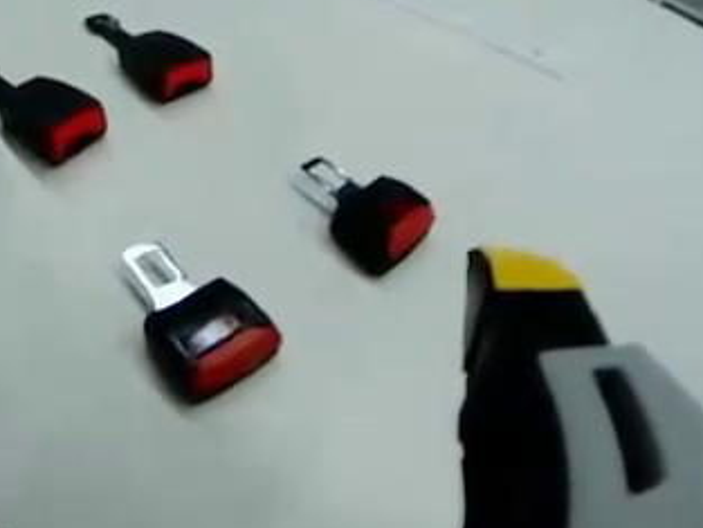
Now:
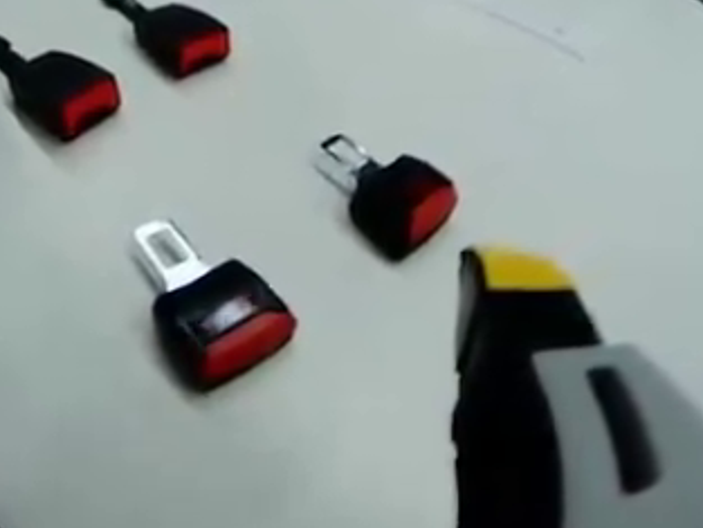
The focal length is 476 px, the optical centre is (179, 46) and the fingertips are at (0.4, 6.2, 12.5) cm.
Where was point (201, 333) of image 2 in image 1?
[191, 348]
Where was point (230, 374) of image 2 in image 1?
[220, 386]
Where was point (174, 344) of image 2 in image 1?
[165, 359]
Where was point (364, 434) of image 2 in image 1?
[351, 443]
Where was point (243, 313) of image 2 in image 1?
[231, 329]
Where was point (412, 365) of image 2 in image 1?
[394, 379]
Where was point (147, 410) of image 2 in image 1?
[138, 423]
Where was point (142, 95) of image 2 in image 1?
[127, 120]
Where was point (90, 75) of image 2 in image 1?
[77, 100]
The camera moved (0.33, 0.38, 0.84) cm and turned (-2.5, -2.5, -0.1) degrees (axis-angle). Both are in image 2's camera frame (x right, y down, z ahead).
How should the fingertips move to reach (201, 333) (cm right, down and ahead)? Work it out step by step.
Match in image 1: (191, 348)
Lens distortion: too large to triangulate
Estimated depth ≈ 16.3 cm
Right of the camera ≈ 0.9 cm
Down from the camera ≈ 11.3 cm
From the fingertips = (right, down, depth) - fingertips = (0.9, 11.3, 16.3) - (0.4, 6.2, 12.5) = (0.5, 5.1, 3.8) cm
Between the fingers? no
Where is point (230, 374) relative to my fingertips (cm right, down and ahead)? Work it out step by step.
Match in image 1: (220, 386)
Lens distortion: too large to triangulate
Estimated depth ≈ 15.9 cm
Right of the camera ≈ 2.1 cm
Down from the camera ≈ 13.3 cm
From the fingertips = (right, down, depth) - fingertips = (2.1, 13.3, 15.9) - (0.4, 6.2, 12.5) = (1.7, 7.1, 3.4) cm
Between the fingers? no
